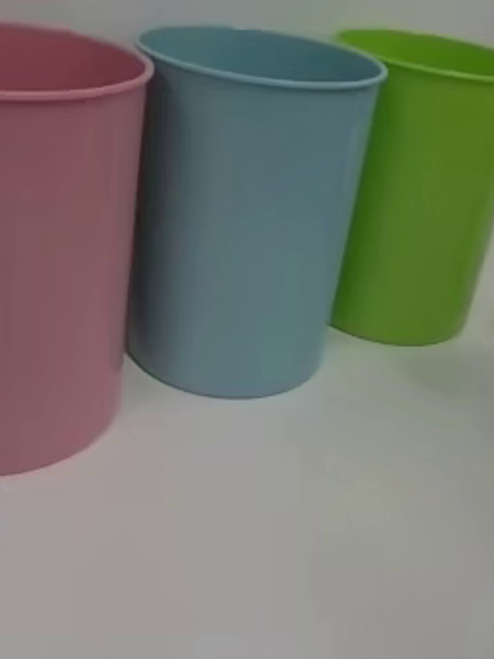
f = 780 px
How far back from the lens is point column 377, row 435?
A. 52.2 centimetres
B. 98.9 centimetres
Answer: A.
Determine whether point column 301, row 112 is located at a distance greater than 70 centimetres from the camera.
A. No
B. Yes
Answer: A.
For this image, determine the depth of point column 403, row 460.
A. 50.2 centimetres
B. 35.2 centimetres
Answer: A.
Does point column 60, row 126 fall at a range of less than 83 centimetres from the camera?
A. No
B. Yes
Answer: B.
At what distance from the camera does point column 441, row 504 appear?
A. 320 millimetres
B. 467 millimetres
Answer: B.
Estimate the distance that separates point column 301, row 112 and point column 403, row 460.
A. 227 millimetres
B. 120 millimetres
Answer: A.
